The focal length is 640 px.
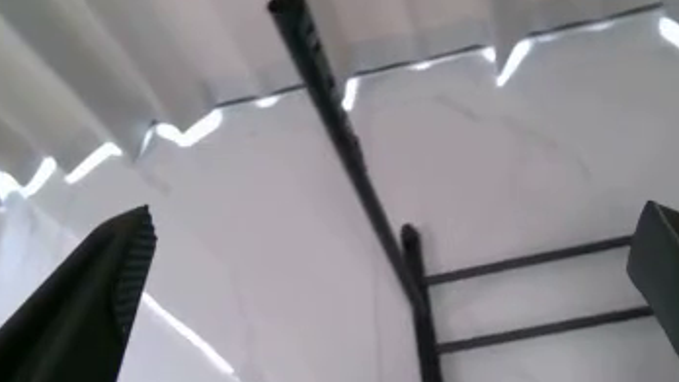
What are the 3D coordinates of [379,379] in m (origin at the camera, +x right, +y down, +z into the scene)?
(0.073, 0.341, 1.118)

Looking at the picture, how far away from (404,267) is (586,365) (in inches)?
14.00

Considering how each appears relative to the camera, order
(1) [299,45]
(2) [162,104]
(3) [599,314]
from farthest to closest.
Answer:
1. (2) [162,104]
2. (3) [599,314]
3. (1) [299,45]

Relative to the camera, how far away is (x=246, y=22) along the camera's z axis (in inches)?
56.30

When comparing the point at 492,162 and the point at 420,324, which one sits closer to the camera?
the point at 420,324

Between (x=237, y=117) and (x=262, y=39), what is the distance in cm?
23.0

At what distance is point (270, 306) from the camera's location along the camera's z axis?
1270mm

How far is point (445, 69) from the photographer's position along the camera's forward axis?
4.956 feet

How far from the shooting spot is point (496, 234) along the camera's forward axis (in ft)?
4.014

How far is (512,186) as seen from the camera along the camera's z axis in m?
1.280

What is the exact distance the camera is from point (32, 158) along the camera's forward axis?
1.623 meters

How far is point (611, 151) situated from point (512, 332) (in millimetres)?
438

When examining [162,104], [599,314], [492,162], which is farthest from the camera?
[162,104]

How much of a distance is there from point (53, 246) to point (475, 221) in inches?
39.49

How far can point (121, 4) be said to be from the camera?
136.7 cm

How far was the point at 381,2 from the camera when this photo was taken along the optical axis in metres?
1.421

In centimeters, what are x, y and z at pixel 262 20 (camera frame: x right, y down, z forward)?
(-16.8, -37.1, 141.9)

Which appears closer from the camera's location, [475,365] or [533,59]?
[475,365]

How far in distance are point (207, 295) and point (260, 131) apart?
44.4 centimetres

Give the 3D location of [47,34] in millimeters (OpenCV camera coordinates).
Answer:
(-618, -331, 1366)

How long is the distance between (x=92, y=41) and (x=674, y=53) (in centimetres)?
125.6

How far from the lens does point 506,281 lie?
1.161 metres

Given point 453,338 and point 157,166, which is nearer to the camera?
point 453,338
